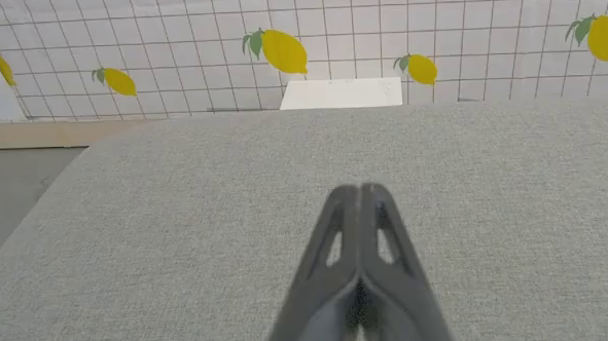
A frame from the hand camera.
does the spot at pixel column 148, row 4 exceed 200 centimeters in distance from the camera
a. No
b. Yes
a. No
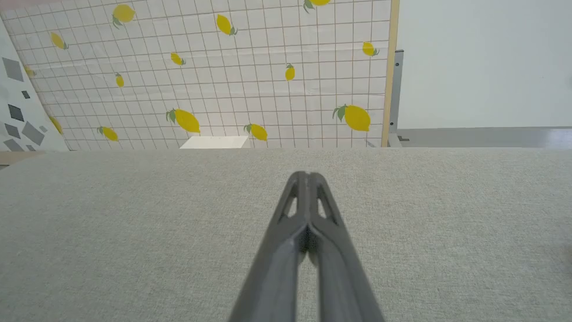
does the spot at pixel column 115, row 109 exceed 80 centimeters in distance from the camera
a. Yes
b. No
a. Yes
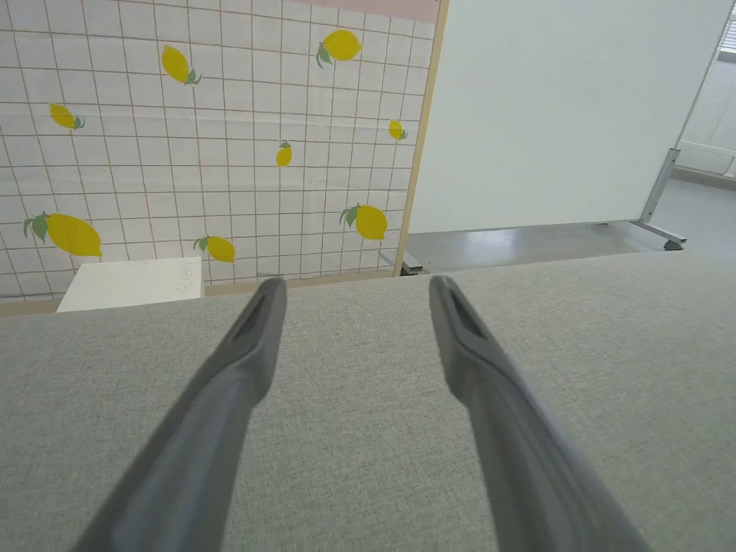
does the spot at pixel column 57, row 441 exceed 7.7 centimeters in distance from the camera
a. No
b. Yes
b. Yes
